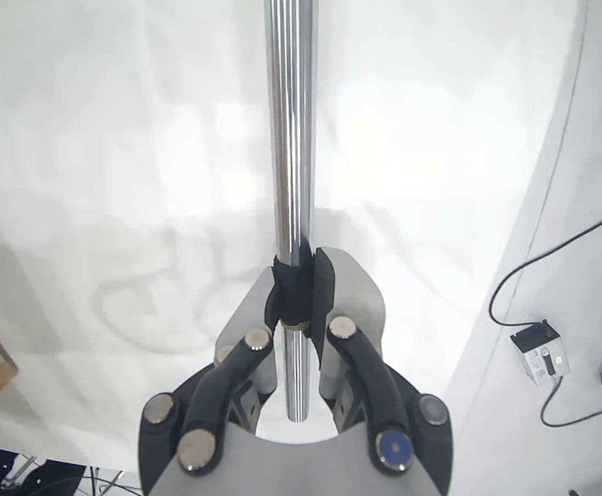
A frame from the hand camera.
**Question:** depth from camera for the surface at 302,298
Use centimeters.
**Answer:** The camera is 11.6 centimeters from the surface at 302,298.

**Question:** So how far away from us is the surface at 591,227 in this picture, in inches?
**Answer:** The depth is 27.9 inches.

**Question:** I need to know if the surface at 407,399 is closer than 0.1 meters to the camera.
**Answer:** yes

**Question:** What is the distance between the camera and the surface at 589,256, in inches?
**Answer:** About 29.4 inches.

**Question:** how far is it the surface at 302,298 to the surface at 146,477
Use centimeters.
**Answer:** Approximately 7.4 centimeters.

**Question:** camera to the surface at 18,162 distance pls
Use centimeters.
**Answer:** Its depth is about 12.4 centimeters.

